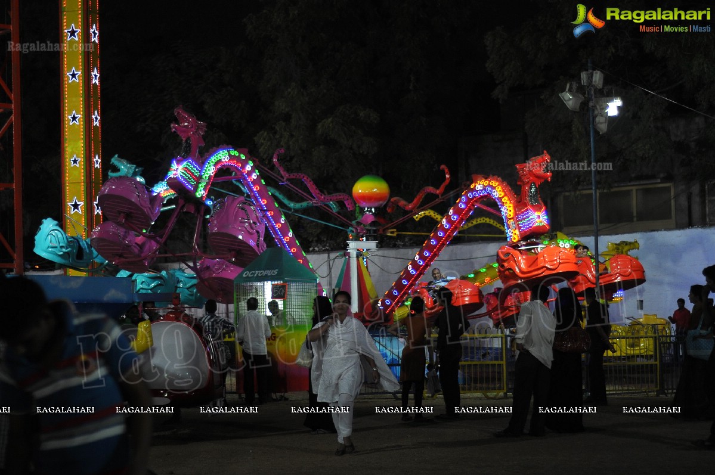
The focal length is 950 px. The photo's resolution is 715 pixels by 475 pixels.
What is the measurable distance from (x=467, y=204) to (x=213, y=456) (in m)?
9.28

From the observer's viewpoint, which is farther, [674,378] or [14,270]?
[14,270]

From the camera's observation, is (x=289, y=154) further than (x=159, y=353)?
Yes

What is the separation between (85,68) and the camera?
2286 centimetres

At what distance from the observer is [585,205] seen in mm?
28484

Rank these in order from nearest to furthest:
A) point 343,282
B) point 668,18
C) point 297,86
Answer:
point 343,282 → point 668,18 → point 297,86

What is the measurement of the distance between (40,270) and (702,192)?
2009 centimetres

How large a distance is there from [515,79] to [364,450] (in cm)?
1742

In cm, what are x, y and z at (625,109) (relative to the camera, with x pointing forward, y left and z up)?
(2458, -689, 330)

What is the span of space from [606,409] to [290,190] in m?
18.0

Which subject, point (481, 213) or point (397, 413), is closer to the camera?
point (397, 413)

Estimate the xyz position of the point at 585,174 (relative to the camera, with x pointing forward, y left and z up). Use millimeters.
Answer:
(25406, -6062, 1682)

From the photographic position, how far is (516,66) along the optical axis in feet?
82.8

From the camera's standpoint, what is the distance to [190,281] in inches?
922

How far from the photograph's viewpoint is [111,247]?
760 inches

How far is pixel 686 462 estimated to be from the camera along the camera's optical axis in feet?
28.6

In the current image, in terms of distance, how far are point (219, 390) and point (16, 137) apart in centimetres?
1063

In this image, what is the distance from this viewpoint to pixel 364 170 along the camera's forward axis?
28.3 meters

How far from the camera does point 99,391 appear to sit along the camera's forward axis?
3.74m

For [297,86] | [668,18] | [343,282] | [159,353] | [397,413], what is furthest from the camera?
[297,86]

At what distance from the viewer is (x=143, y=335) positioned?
1173 cm

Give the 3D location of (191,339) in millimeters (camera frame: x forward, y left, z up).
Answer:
(11602, 2015, -1239)

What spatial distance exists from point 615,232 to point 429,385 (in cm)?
1530
